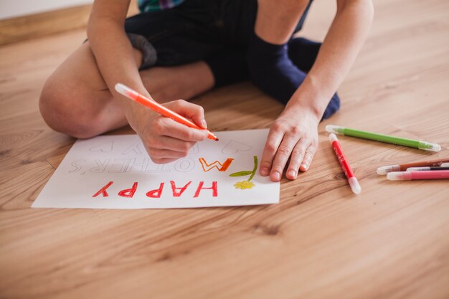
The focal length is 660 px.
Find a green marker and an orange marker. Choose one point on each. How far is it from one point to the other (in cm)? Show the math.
Green marker: pixel (383, 138), depth ≈ 92.5 cm
Orange marker: pixel (159, 108), depth ≈ 79.4 cm
Difference across the image ≈ 30.3 cm
Depth difference = 92.5 - 79.4 = 13.1 cm
Distance = √(difference across the image² + depth difference²) = √(30.3² + 13.1²) = 33.0 cm
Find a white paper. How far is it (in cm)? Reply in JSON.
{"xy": [161, 178], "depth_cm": 87.9}
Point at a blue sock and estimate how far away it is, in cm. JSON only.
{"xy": [283, 69], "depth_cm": 106.1}
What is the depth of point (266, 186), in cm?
85.0
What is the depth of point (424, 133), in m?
0.94
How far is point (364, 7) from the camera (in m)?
0.99
